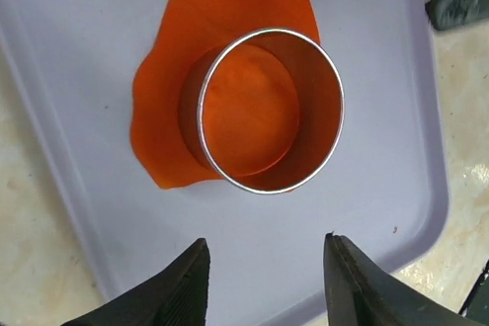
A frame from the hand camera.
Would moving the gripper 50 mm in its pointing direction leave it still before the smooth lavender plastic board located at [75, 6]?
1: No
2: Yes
2: Yes
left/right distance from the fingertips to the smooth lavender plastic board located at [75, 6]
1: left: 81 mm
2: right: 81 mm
1: left: 81 mm
